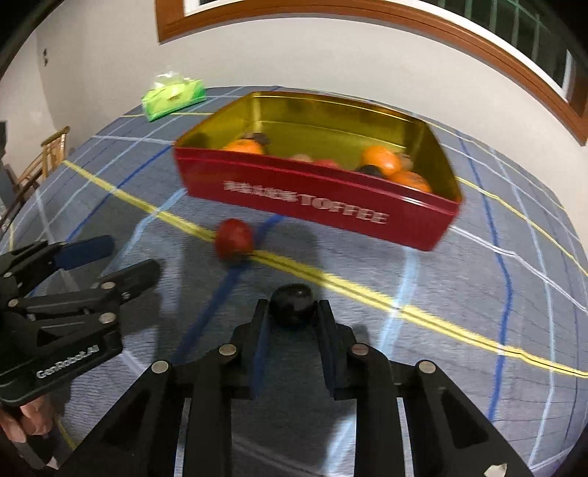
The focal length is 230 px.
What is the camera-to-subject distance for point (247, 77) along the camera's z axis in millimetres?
547

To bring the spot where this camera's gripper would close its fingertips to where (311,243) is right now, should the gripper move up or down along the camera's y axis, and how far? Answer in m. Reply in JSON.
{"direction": "up", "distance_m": 0.041}

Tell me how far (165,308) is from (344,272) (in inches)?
4.71

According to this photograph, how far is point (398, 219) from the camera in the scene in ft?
0.47

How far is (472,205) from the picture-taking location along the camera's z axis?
0.20 metres

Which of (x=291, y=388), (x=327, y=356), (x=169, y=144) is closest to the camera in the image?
(x=327, y=356)

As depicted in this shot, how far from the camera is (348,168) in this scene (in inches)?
8.59

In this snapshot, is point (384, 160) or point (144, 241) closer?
point (144, 241)

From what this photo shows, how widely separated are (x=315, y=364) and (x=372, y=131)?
0.28 m

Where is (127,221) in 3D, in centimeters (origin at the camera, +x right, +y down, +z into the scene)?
(-15.9, -2.7, 17.5)

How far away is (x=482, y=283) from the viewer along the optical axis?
0.451 ft

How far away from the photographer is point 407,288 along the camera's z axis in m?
0.14

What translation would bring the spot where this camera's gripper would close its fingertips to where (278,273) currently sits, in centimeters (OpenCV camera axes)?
(-1.1, -2.1, 1.5)

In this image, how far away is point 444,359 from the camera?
106 mm

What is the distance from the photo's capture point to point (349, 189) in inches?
5.44

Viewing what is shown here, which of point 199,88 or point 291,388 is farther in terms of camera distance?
point 199,88

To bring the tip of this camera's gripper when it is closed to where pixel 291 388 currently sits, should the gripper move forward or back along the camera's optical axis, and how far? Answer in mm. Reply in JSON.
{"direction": "back", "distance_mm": 27}

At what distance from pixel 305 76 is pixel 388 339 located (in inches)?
26.11

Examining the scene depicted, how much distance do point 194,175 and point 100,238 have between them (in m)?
0.10

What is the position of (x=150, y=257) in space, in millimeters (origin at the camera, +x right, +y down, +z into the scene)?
(-110, 7, 150)

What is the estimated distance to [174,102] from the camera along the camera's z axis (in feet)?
1.14

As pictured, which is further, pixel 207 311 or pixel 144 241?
pixel 144 241

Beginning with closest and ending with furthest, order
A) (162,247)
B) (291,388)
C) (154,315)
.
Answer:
(291,388) < (154,315) < (162,247)

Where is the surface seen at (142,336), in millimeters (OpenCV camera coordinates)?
(-97, 56, 114)

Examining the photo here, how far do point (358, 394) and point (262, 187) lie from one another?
141 millimetres

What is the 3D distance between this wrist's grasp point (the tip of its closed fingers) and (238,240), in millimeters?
54

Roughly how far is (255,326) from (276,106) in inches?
11.18
